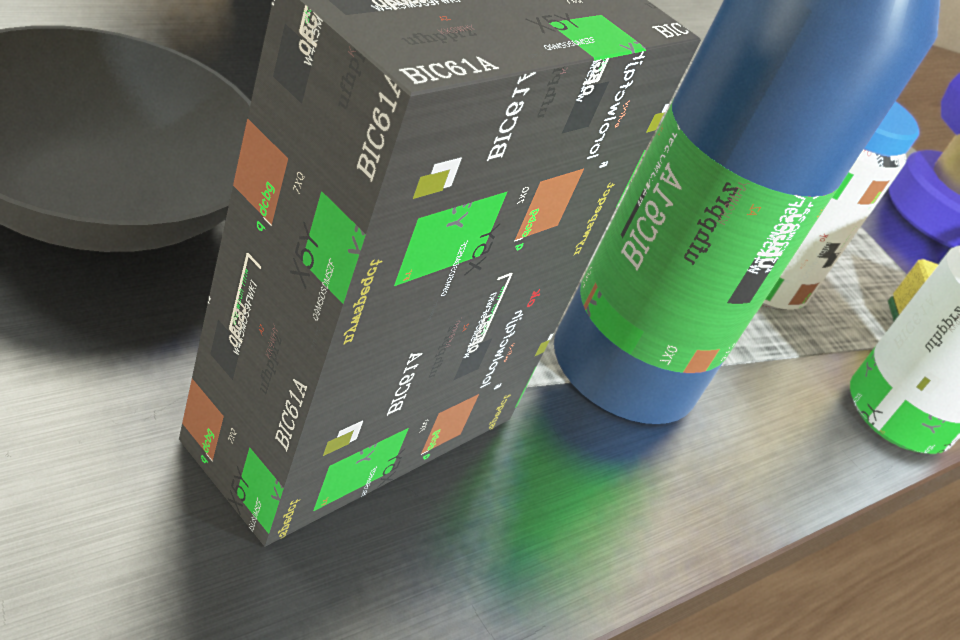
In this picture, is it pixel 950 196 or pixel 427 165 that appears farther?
pixel 950 196

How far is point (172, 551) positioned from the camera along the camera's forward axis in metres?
0.423

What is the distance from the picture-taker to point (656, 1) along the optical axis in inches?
40.88

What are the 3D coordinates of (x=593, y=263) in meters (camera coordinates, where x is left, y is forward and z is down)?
(-0.060, 0.560, -0.030)

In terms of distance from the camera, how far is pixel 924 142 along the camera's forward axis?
2851 millimetres

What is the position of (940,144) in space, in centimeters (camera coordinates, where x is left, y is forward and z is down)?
(-124.4, 287.8, -47.4)

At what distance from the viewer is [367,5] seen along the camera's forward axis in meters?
0.334

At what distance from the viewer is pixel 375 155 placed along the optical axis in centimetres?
32.0

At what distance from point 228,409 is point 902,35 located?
0.309m

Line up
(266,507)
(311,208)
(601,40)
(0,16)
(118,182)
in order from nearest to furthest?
(311,208) → (601,40) → (266,507) → (118,182) → (0,16)

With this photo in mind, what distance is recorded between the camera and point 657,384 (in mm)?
551

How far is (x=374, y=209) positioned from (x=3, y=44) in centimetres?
34.2

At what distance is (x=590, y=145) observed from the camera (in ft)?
1.311

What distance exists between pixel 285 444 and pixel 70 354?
13.9 cm

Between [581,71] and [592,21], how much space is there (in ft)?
0.110

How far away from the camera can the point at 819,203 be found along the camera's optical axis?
19.18 inches

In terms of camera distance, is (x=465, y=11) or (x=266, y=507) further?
(x=266, y=507)

